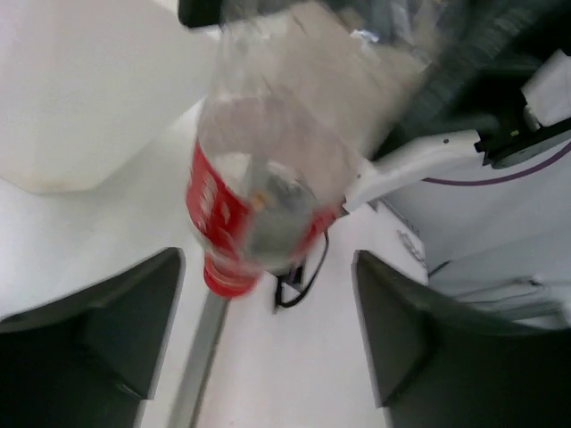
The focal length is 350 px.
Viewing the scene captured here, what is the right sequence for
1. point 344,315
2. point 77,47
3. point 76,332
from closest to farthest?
point 76,332
point 77,47
point 344,315

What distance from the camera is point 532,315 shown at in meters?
1.913

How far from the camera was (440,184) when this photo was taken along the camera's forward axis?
0.905 meters

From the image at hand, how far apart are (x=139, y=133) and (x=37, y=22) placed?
120mm

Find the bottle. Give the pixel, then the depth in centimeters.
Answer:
(258, 205), 15.1 centimeters

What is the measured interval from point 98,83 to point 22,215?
198 mm

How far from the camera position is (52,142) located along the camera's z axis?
291mm

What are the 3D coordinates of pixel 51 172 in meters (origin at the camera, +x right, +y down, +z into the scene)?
(-0.221, -0.044, 0.337)

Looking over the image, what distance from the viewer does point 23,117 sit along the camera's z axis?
26.2 cm

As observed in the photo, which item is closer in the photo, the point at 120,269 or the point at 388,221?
the point at 120,269

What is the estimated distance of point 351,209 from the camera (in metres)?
0.500

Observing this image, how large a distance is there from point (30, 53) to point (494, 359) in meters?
0.274

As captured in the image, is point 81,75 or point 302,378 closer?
point 81,75

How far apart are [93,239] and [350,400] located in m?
0.457

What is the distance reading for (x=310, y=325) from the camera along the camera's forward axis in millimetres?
568

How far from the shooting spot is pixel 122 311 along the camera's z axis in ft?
0.348

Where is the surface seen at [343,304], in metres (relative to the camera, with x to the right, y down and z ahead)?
(0.120, 0.162, 0.653)

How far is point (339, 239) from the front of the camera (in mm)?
730
